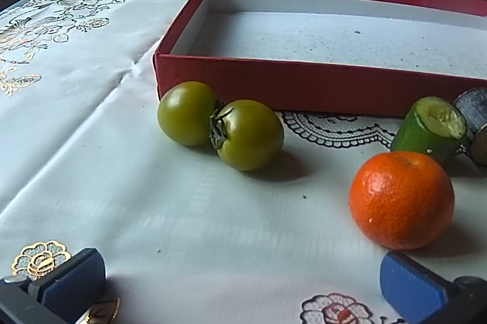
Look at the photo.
**Question:** Would a line sliding down from the top of the photo reach the green tomato at 247,132 before the orange at 402,193?
A) yes
B) no
**Answer:** A

**Question:** Which way would a fan aimed from the green tomato at 247,132 at the orange at 402,193 push the air, left or right as seen by the camera?
A) right
B) left
**Answer:** A

**Question:** Suppose the green tomato at 247,132 gets carried past the orange at 402,193 to its far side. Would it go right or left across the image?
A) right
B) left
**Answer:** A

**Question:** If this image loads line by line from the top down, which of the green tomato at 247,132 or the orange at 402,193 appears on screen first?
A) the orange
B) the green tomato
**Answer:** B

